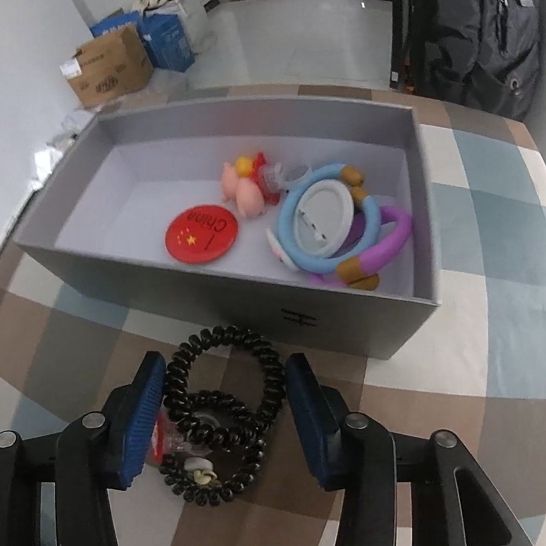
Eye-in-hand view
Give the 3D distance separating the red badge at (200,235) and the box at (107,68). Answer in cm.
Around 101.7 centimeters, point to point.
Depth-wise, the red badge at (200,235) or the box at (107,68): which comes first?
Should be the red badge.
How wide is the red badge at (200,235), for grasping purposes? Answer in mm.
About 42 millimeters.
